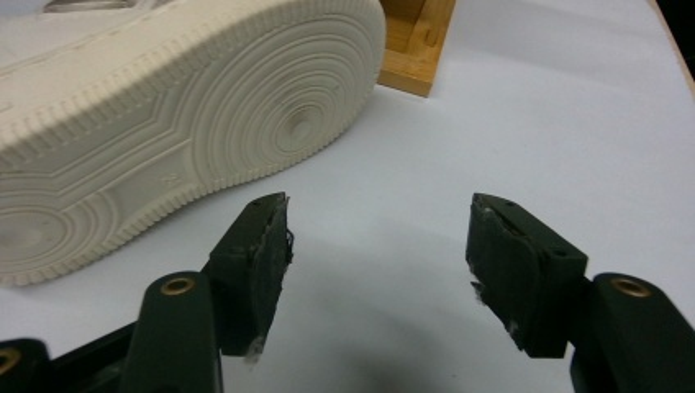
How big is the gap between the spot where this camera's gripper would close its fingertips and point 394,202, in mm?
44

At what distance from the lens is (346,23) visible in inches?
4.80

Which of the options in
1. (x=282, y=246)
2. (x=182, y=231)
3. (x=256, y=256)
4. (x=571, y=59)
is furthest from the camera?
(x=571, y=59)

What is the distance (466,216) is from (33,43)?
0.154 meters

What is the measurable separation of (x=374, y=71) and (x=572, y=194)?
10.9 centimetres

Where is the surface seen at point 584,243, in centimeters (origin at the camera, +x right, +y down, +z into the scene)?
(10.2, 2.0, 15.1)

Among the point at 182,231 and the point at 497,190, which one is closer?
the point at 182,231

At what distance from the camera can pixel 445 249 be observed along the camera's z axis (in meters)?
0.143

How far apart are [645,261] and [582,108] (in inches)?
3.78

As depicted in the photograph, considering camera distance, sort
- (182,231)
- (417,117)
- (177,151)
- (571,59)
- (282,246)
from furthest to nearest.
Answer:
(571,59) > (417,117) > (182,231) > (177,151) > (282,246)

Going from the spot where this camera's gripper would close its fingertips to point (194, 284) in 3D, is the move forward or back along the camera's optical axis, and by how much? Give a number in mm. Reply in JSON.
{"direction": "back", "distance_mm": 48}

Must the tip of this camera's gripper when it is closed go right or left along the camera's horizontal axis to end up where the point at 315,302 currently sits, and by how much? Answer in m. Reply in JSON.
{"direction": "left", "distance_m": 0.020}

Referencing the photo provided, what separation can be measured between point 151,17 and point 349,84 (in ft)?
0.245

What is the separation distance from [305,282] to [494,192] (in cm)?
9.4

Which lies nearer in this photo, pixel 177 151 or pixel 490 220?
pixel 490 220

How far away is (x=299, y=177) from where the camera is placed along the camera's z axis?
0.157m

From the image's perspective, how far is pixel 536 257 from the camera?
71 millimetres

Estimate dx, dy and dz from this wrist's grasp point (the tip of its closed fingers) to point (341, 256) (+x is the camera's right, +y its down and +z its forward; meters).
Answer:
(-0.011, 0.017, 0.026)

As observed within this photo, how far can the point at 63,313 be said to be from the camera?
117mm

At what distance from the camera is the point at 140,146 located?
105 mm

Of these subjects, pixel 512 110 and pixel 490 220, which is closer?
pixel 490 220

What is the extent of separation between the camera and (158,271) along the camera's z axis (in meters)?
0.128

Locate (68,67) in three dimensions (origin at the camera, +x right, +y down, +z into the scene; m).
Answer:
(-0.069, -0.032, 0.087)

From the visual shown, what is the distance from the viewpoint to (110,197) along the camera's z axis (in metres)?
0.111

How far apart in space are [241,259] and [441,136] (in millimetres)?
139

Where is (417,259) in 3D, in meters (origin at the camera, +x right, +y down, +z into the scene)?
(0.028, 0.025, 0.140)

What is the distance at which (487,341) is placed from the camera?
0.408 feet
